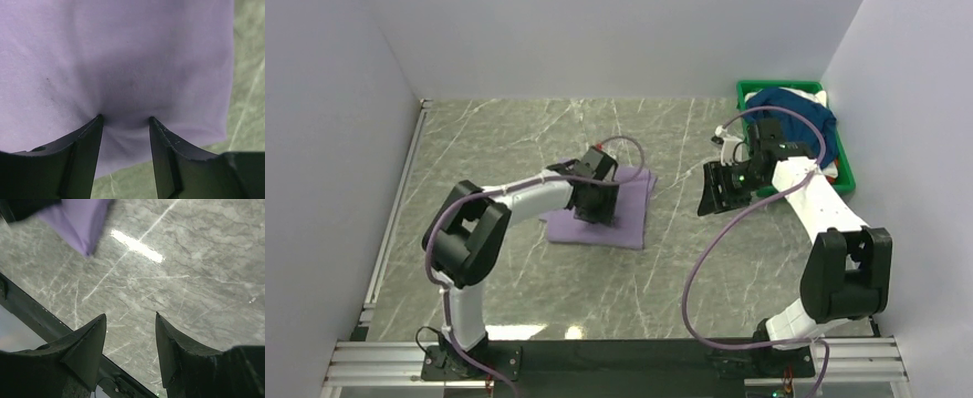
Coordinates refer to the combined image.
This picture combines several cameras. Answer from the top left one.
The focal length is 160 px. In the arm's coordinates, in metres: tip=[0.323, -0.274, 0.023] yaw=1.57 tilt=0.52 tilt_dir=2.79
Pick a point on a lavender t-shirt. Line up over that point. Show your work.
Lavender t-shirt: pixel (125, 50)
Going straight down, the gripper lands at: (123, 114)
Offset right in the image ≈ 0.001 m
Offset up in the image ≈ 0.061 m
Image right, in the arm's axes = (cos(yaw), sin(yaw)) = (cos(1.57), sin(1.57)) = (0.001, 1.000)
Image up, in the arm's axes = (-sin(yaw), cos(yaw)) = (-1.000, 0.001)
Move = offset right × image right + offset up × image up = 0.001 × (0.001, 1.000) + 0.061 × (-1.000, 0.001) = (-0.061, 0.001) m
Target = tip + move = (0.323, -0.274) + (-0.061, 0.001) = (0.262, -0.273) m
Length of the move = √((-0.061)² + 0.001²) = 0.061 m
Lined up before the move (within 0.02 m)? 0.061 ≥ 0.02, so no
